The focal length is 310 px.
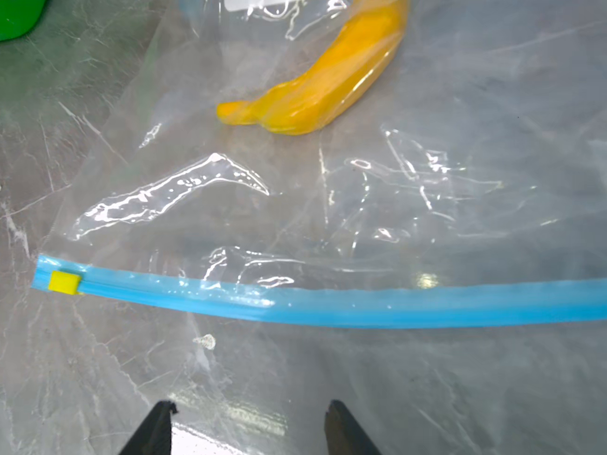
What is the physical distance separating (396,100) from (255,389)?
0.555 feet

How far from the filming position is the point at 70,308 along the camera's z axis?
19.3 cm

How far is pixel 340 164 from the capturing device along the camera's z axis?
0.618ft

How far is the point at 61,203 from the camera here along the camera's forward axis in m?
0.222

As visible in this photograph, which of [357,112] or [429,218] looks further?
[357,112]

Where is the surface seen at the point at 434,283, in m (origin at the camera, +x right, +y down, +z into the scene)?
(0.060, 0.025, 0.162)

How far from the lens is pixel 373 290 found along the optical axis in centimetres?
16.5

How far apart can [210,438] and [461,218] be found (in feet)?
0.541

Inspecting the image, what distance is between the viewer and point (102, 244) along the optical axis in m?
0.203

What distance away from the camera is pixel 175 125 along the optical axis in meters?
0.222

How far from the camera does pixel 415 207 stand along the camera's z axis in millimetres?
174

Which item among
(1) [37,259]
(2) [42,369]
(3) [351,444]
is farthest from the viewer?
(1) [37,259]

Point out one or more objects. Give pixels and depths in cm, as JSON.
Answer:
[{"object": "zip-top bag", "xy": [441, 185], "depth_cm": 17.5}]

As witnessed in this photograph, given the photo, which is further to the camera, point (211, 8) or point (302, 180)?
point (211, 8)

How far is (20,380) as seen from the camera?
18.3 cm

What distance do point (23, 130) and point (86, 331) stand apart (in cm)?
20.6

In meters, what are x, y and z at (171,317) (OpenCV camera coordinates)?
(-0.081, 0.051, 0.179)

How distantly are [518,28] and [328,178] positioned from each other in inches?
4.83
